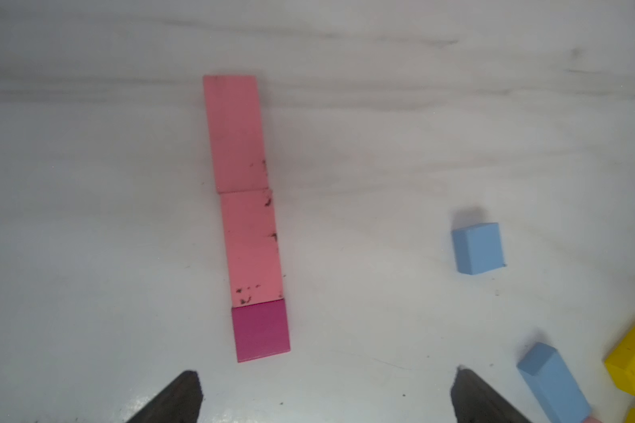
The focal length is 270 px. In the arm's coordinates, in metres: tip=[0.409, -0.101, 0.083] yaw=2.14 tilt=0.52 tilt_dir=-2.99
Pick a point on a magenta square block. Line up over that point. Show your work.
Magenta square block: pixel (261, 330)
Where the gripper would land: (300, 318)
Error right in the picture ~ -0.024 m
Error up in the picture ~ 0.000 m
Picture right, in the arm's axes = (cos(yaw), sin(yaw)) = (cos(2.14), sin(2.14)) = (-0.539, 0.842)
Picture up, in the arm's axes = (-sin(yaw), cos(yaw)) = (-0.842, -0.539)
Move = error right * picture right + error up * picture up = -0.024 * (-0.539, 0.842) + 0.000 * (-0.842, -0.539) = (0.013, -0.020) m
Goal = tip + move = (0.409, -0.101) + (0.013, -0.020) = (0.422, -0.121) m
Length of the move = sqrt(0.013**2 + (-0.020)**2) = 0.024 m
Lined up already (within 0.02 m)? 0.024 >= 0.02, so no
